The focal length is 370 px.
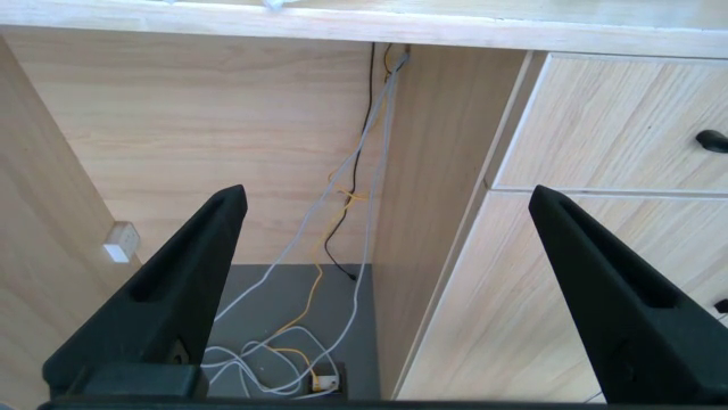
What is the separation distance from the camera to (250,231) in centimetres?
106.1

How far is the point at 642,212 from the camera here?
0.400 m

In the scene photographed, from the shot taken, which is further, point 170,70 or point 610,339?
point 170,70

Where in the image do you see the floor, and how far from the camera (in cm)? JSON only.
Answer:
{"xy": [307, 353], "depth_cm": 101.0}

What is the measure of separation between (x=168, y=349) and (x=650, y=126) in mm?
372

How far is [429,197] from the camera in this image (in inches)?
20.40

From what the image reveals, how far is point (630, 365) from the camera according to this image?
0.083 meters

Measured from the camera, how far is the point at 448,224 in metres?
0.441

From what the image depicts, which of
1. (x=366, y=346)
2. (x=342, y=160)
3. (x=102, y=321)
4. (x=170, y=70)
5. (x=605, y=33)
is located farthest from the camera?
(x=366, y=346)

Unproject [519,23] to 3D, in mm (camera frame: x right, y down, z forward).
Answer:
(100, -121, 232)

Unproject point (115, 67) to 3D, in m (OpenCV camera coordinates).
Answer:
(-0.461, -0.284, 0.709)

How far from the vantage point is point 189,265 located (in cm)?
9.0

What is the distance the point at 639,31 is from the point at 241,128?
28.57 inches

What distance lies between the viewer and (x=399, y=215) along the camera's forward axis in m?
0.728

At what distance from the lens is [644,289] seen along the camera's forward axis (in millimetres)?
89

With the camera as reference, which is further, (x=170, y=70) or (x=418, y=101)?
(x=170, y=70)

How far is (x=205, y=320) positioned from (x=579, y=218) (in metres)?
0.109

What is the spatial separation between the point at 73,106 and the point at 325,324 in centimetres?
77.3
